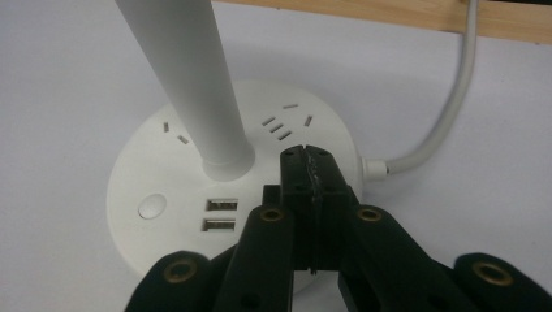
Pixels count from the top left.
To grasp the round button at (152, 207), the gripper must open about 1.1 cm.
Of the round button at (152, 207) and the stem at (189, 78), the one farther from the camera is the round button.
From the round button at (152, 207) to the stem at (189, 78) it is 6.3 cm.
